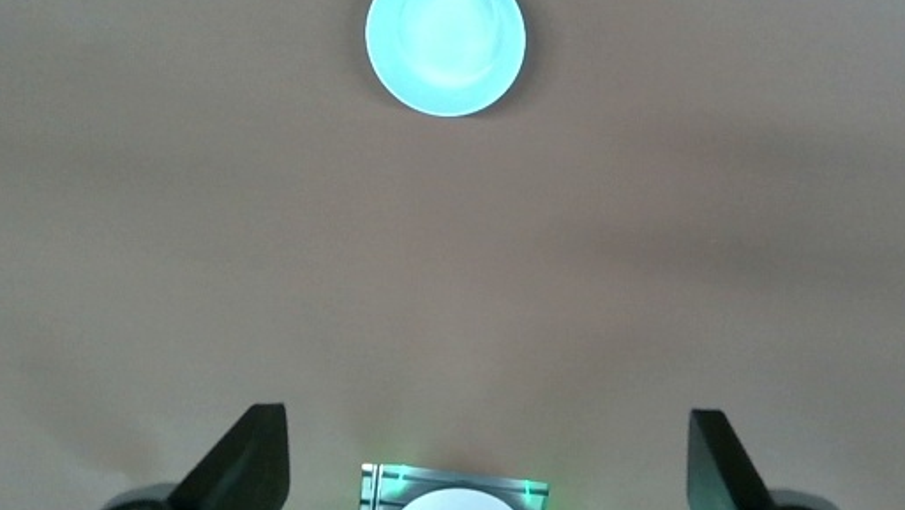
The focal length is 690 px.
the light blue bowl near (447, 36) forward offset from the fingertips along the gripper's pointing direction:
413 mm.
offset from gripper axis to the light blue bowl:
Left 60 mm; up 127 mm.
